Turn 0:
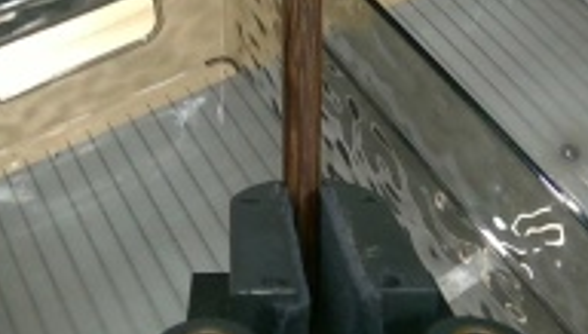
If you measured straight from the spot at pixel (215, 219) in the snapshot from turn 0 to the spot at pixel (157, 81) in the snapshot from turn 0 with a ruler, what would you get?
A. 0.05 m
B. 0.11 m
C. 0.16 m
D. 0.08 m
D
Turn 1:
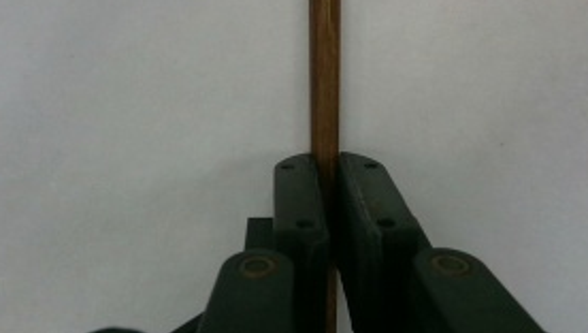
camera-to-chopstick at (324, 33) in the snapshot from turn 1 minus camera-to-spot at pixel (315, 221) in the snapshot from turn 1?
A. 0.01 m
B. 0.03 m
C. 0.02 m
B
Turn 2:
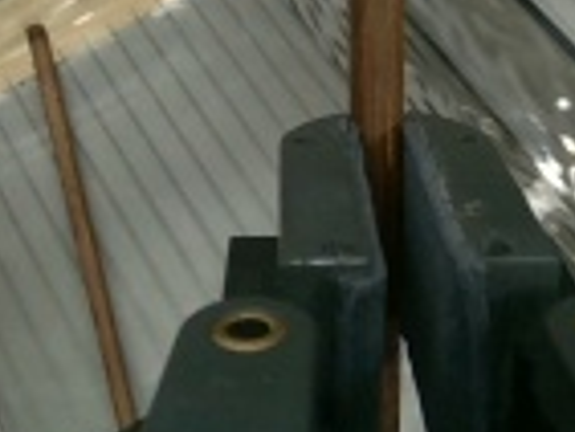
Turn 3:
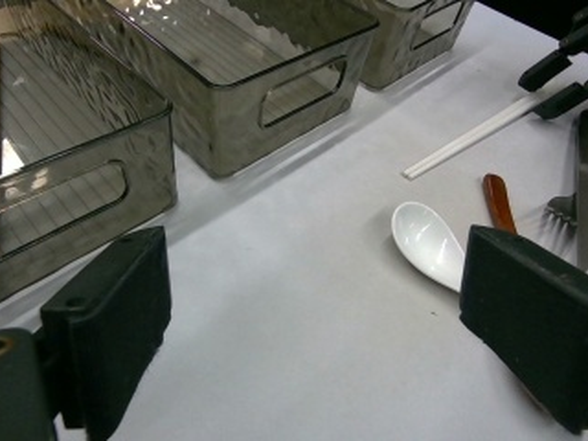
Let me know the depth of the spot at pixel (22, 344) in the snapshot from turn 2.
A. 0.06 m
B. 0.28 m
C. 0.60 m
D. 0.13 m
B
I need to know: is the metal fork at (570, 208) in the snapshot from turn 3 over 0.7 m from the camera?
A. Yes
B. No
B
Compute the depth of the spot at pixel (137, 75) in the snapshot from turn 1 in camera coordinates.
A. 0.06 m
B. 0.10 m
B
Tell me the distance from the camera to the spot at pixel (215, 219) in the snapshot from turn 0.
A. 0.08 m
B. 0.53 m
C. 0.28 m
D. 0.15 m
C
